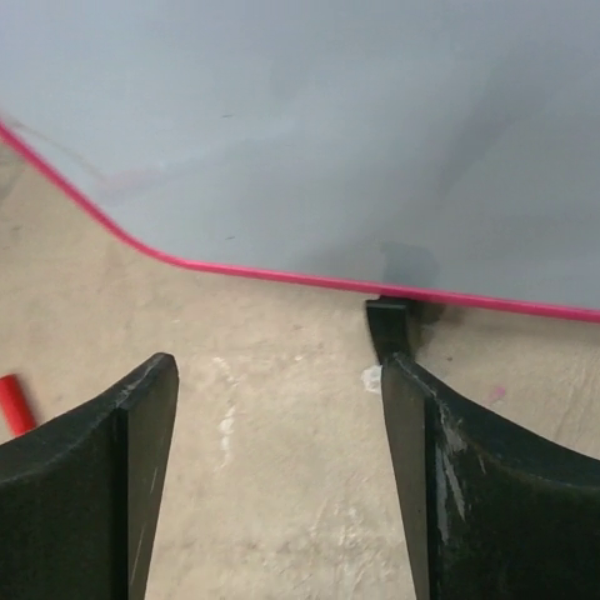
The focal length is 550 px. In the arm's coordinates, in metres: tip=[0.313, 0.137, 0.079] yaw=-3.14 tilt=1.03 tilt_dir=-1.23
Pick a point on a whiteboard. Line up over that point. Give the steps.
Whiteboard: pixel (395, 114)
Where the gripper would land: (361, 396)
Offset right in the image ≈ 0.043 m
Offset up in the image ≈ 0.059 m
Image right, in the arm's axes = (cos(yaw), sin(yaw)) = (cos(-3.14), sin(-3.14)) = (-1.000, -0.002)
Image up, in the arm's axes = (-sin(yaw), cos(yaw)) = (0.002, -1.000)
Move = offset right × image right + offset up × image up = 0.043 × (-1.000, -0.002) + 0.059 × (0.002, -1.000) = (-0.043, -0.059) m
Goal = tip + move = (0.313, 0.137) + (-0.043, -0.059) = (0.270, 0.078) m
Distance to move = √((-0.043)² + (-0.059)²) = 0.073 m
Lined up before the move (within 0.02 m)? 0.073 ≥ 0.02, so no
